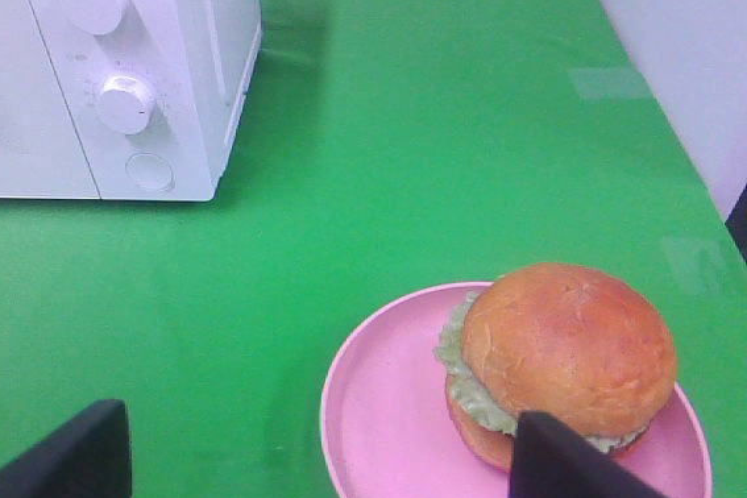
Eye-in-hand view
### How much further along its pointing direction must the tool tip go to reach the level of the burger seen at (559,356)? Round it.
Looks like 19 centimeters.

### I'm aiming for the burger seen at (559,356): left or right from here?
Right, that's it.

